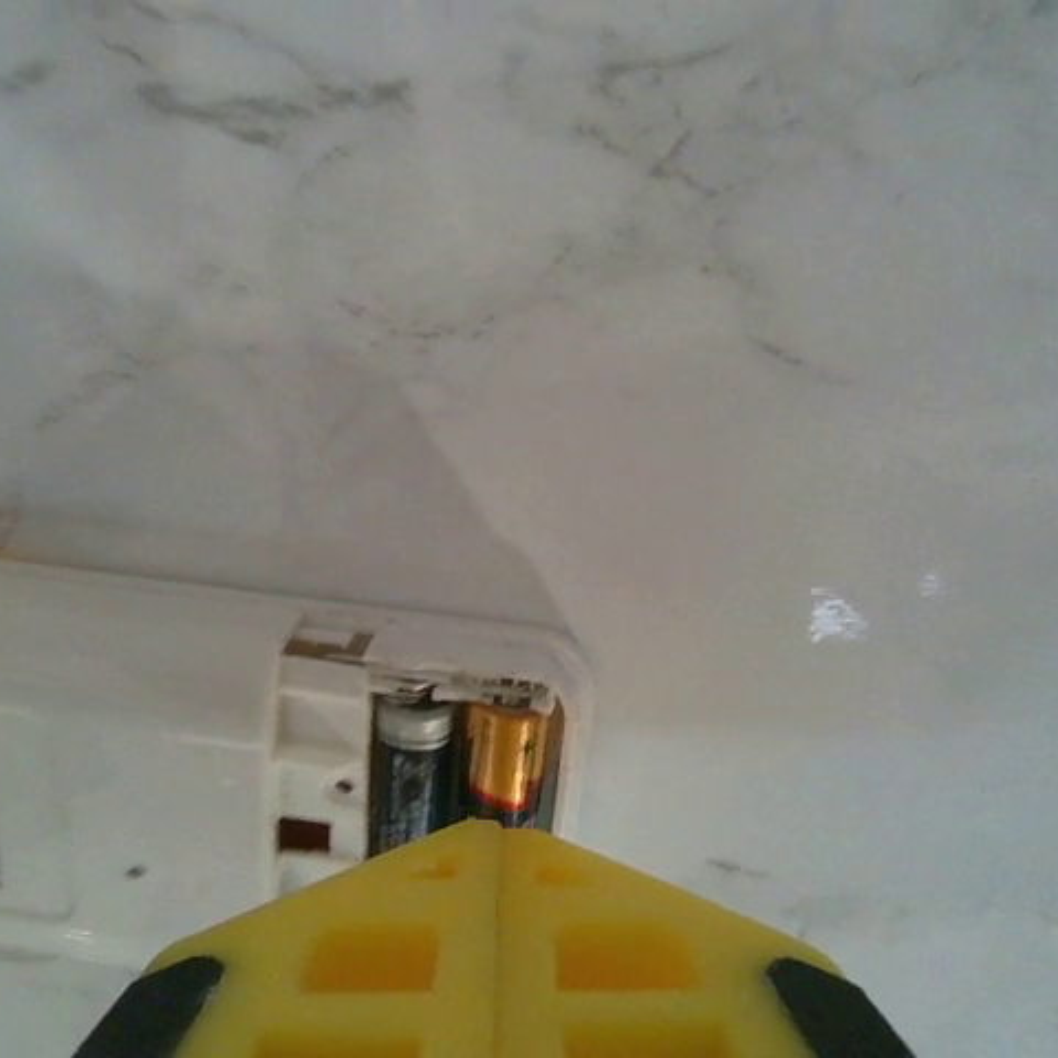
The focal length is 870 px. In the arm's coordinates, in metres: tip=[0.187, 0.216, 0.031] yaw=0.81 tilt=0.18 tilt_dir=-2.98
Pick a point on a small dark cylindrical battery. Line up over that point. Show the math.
Small dark cylindrical battery: pixel (413, 732)
Where the gripper would land: (512, 813)
Error right in the image ≈ -0.010 m
Error up in the image ≈ 0.011 m
Image right, in the arm's axes = (cos(yaw), sin(yaw)) = (cos(0.81), sin(0.81)) = (0.689, 0.724)
Image up, in the arm's axes = (-sin(yaw), cos(yaw)) = (-0.724, 0.689)
Move = error right * image right + error up * image up = -0.010 * (0.689, 0.724) + 0.011 * (-0.724, 0.689) = (-0.015, 0.000) m
Goal = tip + move = (0.187, 0.216) + (-0.015, 0.000) = (0.172, 0.216) m
Distance to move = sqrt((-0.015)^2 + 0.000^2) = 0.015 m
Already lined up (within 0.02 m)? 0.015 < 0.02, so yes
